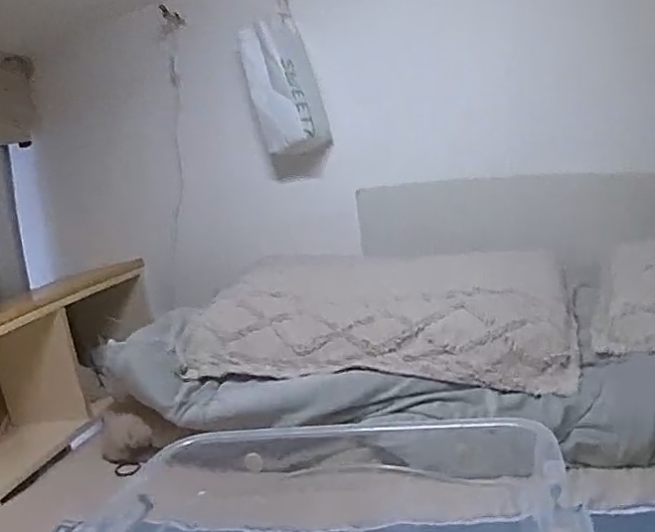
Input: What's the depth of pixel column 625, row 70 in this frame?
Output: The camera is 3.9ft from pixel column 625, row 70.
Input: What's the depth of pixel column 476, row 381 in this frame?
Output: The camera is 2.9ft from pixel column 476, row 381.
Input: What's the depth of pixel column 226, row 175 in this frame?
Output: The camera is 4.7ft from pixel column 226, row 175.
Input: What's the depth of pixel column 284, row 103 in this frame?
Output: The camera is 4.1ft from pixel column 284, row 103.
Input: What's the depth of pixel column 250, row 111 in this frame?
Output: The camera is 4.5ft from pixel column 250, row 111.
